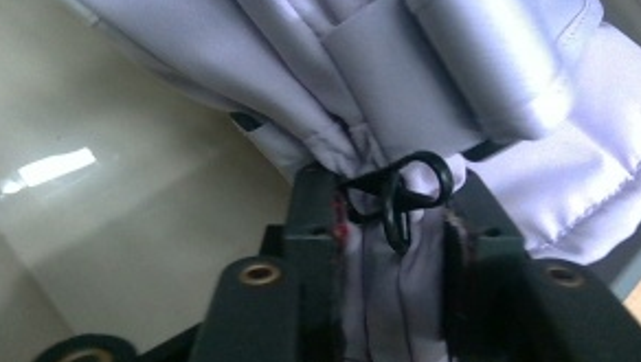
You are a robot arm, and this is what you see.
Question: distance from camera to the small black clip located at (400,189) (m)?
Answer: Approximately 0.089 m.

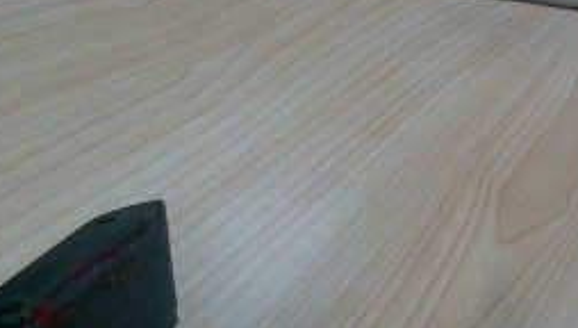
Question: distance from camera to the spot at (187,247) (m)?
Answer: Approximately 0.139 m.

